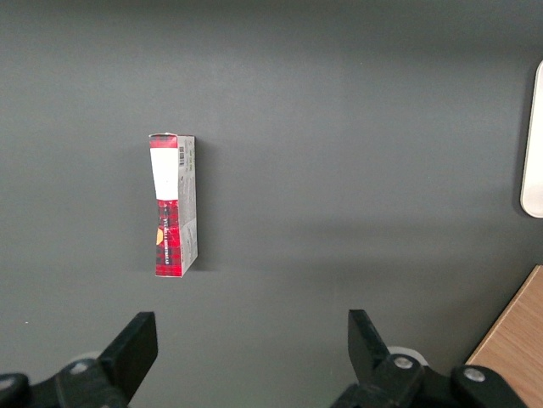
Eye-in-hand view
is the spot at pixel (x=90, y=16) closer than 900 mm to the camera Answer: yep
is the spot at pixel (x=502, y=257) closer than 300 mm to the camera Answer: nope
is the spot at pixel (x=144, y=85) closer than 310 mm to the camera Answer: nope
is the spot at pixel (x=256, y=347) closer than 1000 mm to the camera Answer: yep
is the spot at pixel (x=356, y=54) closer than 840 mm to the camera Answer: yep
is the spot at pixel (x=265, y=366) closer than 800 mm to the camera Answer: yep
